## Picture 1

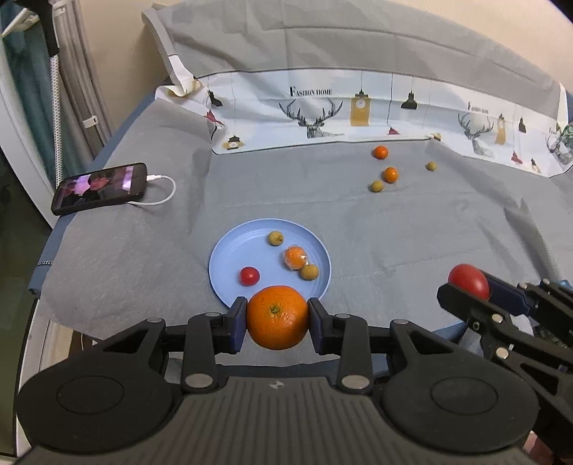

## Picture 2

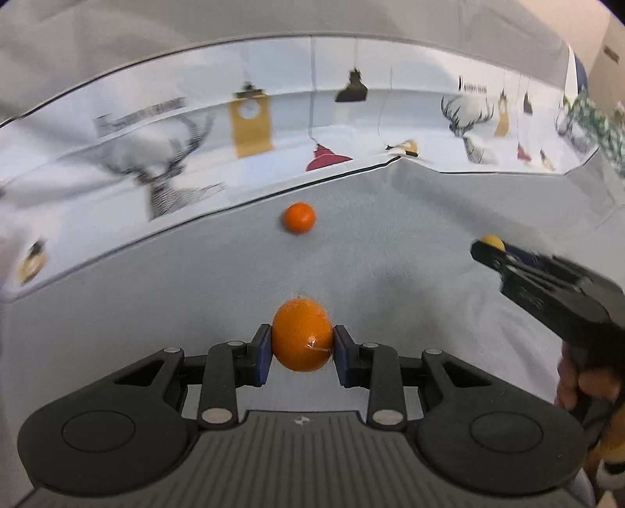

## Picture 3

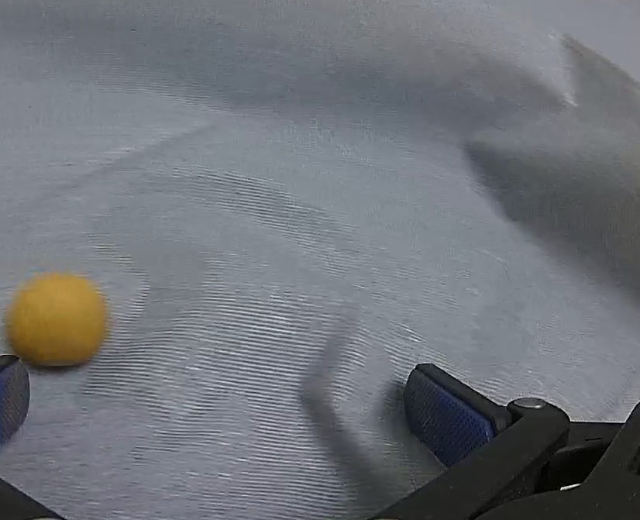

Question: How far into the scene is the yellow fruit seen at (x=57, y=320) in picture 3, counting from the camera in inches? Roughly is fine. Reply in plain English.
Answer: The photo places the yellow fruit seen at (x=57, y=320) in picture 3 at a depth of 5 inches.

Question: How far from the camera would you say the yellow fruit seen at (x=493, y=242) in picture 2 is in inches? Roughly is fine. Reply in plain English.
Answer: As far as I can tell, the yellow fruit seen at (x=493, y=242) in picture 2 is 9 inches from the camera.

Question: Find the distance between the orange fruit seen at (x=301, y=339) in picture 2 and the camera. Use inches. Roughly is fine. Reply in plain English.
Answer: The orange fruit seen at (x=301, y=339) in picture 2 lies at roughly 5 inches from the camera.

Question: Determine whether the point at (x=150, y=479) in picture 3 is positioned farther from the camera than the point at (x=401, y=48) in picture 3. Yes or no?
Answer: no

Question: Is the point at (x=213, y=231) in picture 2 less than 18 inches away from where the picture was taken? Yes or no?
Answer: yes

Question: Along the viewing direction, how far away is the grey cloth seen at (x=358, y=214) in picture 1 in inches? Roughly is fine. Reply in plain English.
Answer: The camera sees the grey cloth seen at (x=358, y=214) in picture 1 at a depth of 21 inches.

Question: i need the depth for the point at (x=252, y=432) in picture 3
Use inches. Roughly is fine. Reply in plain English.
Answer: The point at (x=252, y=432) in picture 3 is at a depth of 6 inches.

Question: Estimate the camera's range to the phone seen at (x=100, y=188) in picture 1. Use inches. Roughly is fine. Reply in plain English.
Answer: The range from the camera to the phone seen at (x=100, y=188) in picture 1 is 13 inches.

